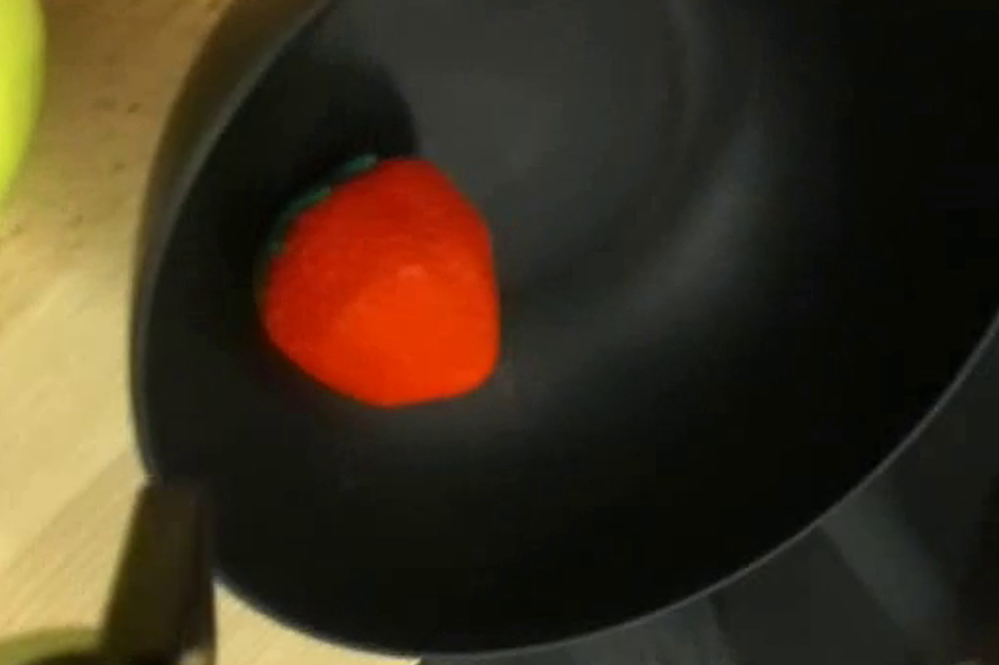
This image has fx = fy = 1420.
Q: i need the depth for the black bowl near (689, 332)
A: 32.2 cm
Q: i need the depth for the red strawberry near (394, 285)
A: 25.4 cm
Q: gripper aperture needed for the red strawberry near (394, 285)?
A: 4.4 cm
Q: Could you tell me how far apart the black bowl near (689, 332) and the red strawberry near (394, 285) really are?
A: 9.6 cm
